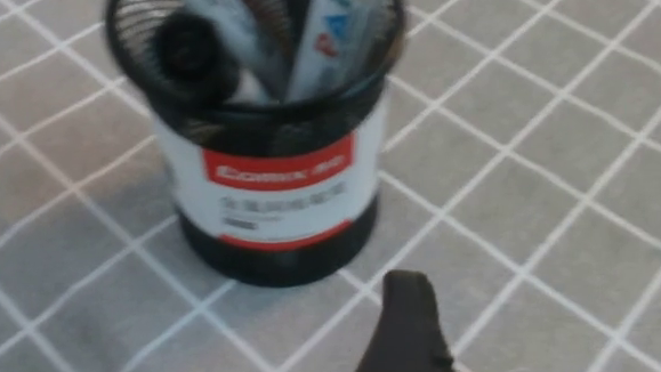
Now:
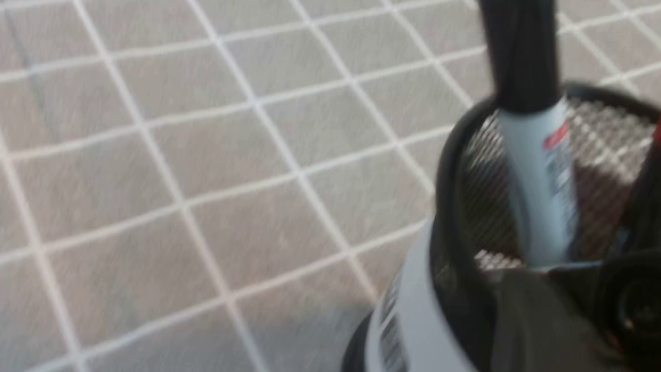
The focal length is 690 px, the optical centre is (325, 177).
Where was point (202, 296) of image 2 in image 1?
[53, 193]
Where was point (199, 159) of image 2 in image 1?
[25, 102]
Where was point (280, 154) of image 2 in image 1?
[91, 76]
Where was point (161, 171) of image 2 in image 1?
out of view
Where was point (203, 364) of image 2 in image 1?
[67, 236]
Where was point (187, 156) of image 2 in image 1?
[15, 103]
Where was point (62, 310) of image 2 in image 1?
out of view
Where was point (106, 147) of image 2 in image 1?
out of view
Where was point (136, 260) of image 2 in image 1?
out of view
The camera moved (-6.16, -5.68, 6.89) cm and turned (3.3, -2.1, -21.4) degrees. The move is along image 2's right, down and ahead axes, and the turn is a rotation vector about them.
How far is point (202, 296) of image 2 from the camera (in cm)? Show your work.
In image 1: (53, 193)
Lens distortion: small
Corrected for the turn = (53, 193) rotated by (-3.3, 2.1, 21.4) degrees = (87, 137)
Shift in y = 137 - 296 = -159 px
Pixels from centre = 137 - 177 = -40 px
Depth = (focal length * move down - pixels from centre * move ahead) / shift = (690 * (-5.68) - (-40) * 6.89) / (-159) = (-3919.2 - (-275.6)) / (-159) = -3643.6 / (-159) = 22.9 cm
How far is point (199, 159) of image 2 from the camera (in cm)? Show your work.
In image 1: (25, 102)
Lens distortion: small
Corrected for the turn = (25, 102) rotated by (-3.3, 2.1, 21.4) degrees = (96, 45)
Shift in y = 45 - 159 = -114 px
Pixels from centre = 45 - 177 = -132 px
Depth = (focal length * move down - pixels from centre * move ahead) / shift = (690 * (-5.68) - (-132) * 6.89) / (-114) = (-3919.2 - (-909.48)) / (-114) = -3009.72 / (-114) = 26.4 cm
